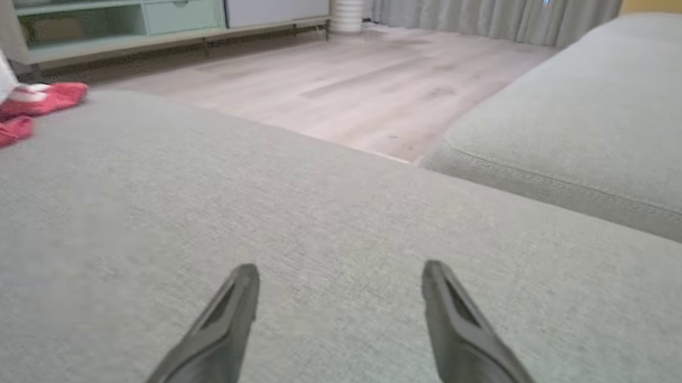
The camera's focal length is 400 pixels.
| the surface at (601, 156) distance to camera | 42 cm |
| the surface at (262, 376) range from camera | 14 cm |
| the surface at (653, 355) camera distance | 15 cm |
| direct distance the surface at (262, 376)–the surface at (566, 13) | 355 cm |
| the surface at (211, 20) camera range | 221 cm |
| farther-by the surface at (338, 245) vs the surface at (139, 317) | 5 cm |
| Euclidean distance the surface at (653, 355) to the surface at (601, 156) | 32 cm |
